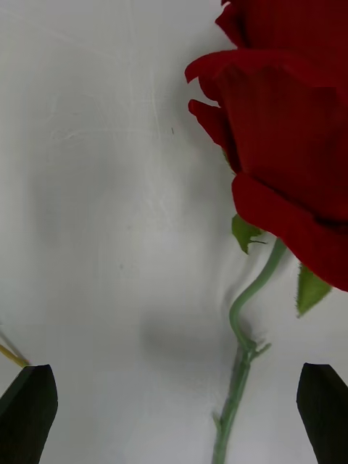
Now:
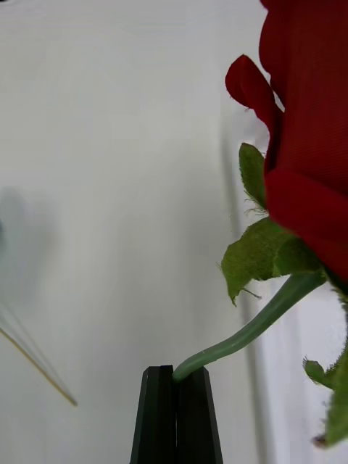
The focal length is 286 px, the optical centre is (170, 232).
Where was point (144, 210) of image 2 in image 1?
out of view
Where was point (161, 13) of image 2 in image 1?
out of view
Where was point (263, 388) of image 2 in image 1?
out of view
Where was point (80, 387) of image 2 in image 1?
[32, 337]
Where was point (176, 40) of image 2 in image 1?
out of view
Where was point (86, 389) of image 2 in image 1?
[45, 341]
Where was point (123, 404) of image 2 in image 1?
[119, 369]
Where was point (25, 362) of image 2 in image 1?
out of view
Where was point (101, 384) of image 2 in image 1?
[76, 335]
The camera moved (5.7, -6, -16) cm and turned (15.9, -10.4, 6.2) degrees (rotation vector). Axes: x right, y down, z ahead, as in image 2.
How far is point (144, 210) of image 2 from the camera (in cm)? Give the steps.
Same point in image 1: out of view, so can't triangulate
Depth by eye ≈ 27.4 cm
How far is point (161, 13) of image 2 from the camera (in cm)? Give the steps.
Same point in image 1: out of view, so can't triangulate
Depth by eye ≈ 26.0 cm
